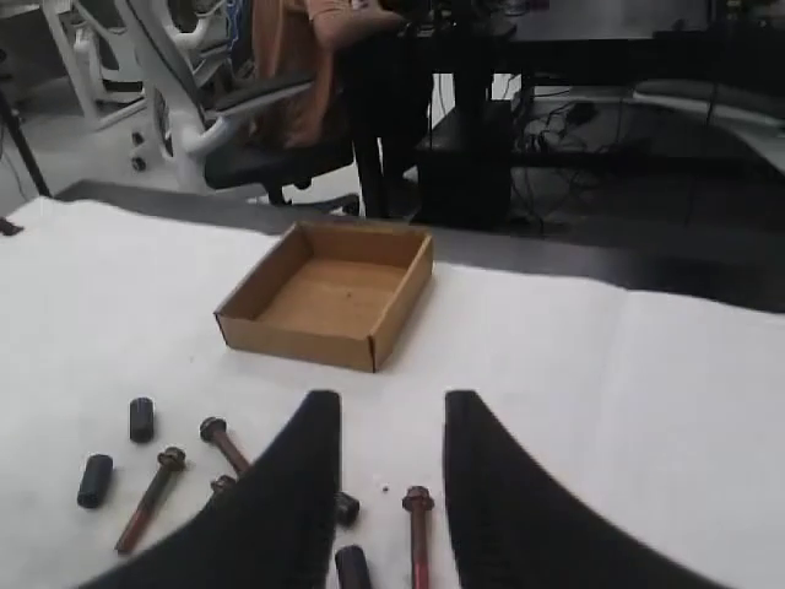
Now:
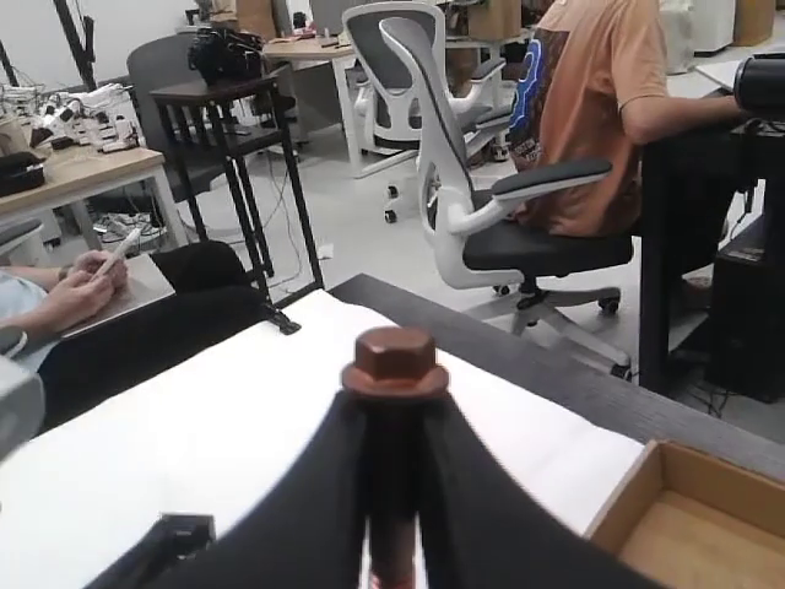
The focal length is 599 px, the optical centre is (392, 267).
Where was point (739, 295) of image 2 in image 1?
[437, 176]
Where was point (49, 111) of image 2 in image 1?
out of view
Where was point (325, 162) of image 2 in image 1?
[56, 118]
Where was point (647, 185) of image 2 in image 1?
[346, 90]
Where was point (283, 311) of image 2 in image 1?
[7, 217]
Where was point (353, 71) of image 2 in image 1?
[68, 15]
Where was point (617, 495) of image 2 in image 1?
[268, 255]
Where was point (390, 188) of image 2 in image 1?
[134, 135]
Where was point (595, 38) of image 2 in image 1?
out of view
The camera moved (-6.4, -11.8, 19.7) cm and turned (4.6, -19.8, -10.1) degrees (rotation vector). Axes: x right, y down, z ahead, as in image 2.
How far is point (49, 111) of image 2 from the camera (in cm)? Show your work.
In image 1: out of view, so can't triangulate
Depth ≈ 180.0 cm
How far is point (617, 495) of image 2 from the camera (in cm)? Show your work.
In image 1: (268, 255)
Lens distortion: small
Corrected for the turn = (268, 255) rotated by (-4.6, 19.8, 10.1) degrees = (476, 300)
Disparity in y = 300 - 495 = -195 px
Pixels from centre = 300 - 267 = 33 px
Depth = (focal length · move down - pixels from centre · move ahead) / disparity = (599 · (-11.8) - 33 · 19.7) / (-195) = (-7068.2 - 650.1) / (-195) = -7718.3 / (-195) = 39.6 cm
